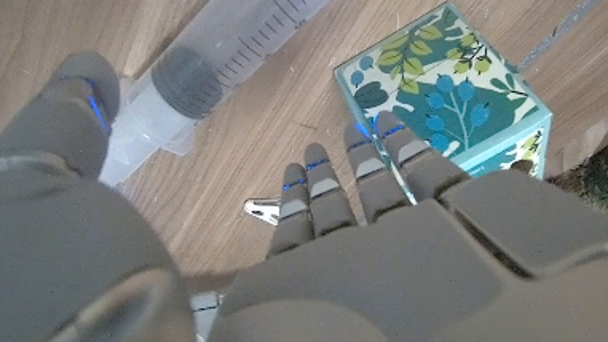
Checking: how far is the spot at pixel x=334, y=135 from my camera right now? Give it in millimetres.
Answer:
377 mm
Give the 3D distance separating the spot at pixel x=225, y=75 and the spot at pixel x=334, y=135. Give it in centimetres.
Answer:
17.4 cm
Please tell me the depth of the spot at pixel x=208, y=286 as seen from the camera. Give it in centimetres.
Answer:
59.4 cm
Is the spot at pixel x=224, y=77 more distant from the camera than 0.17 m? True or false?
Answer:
true
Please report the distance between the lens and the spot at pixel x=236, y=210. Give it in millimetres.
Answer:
442 mm
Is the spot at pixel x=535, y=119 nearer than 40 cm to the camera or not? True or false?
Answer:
true
